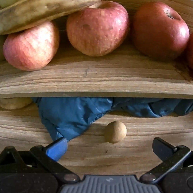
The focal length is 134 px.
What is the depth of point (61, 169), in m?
0.066
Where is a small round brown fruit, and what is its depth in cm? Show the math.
Location: (115, 131)
Opposite edges: (103, 135), (126, 128)
Apparent size = sqrt((126 - 103)**2 + (135 - 128)**2) = 24 px
Actual size ~ 3.0 cm
Distance = focal length * actual size / apparent size = 134 * 3.0 / 24 = 16.8 cm
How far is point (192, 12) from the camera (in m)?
0.125
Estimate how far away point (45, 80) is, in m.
0.133
